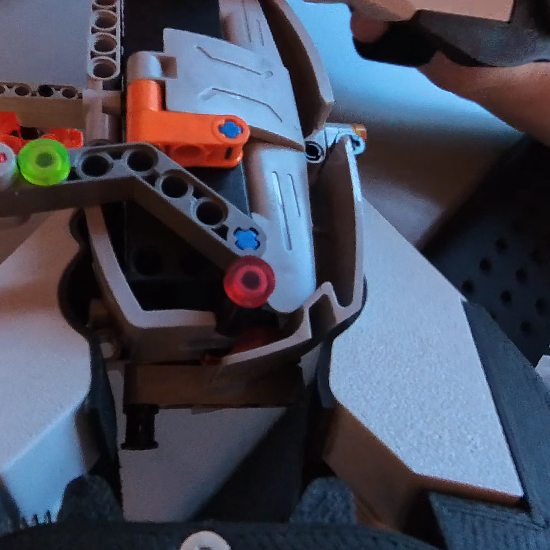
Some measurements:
what depth is pixel (264, 491) at
a. 32.7 centimeters
b. 21.4 centimeters
Answer: b
Depth estimate for pixel (292, 463), please.
a. 22.1 centimeters
b. 6.7 centimeters
c. 10.0 centimeters
d. 14.8 centimeters
Answer: a
Please estimate how far pixel (322, 370) lies from pixel (132, 479).
a. 15.6 centimeters
b. 10.2 centimeters
Answer: a
More than 10 centimeters between the camera and pixel (132, 479)?
a. No
b. Yes
Answer: b
Is pixel (13, 211) less than 20 centimeters out from the lens?
a. No
b. Yes
Answer: b
Which is farther out, pixel (460, 257) or pixel (322, 370)?
a. pixel (460, 257)
b. pixel (322, 370)
Answer: a
How far away from the viewer does pixel (375, 157) sit?
a. 15.8 centimeters
b. 28.6 centimeters
Answer: b
Q: distance between pixel (13, 211) and pixel (375, 157)?
a. 24.2 centimeters
b. 49.3 centimeters
Answer: a
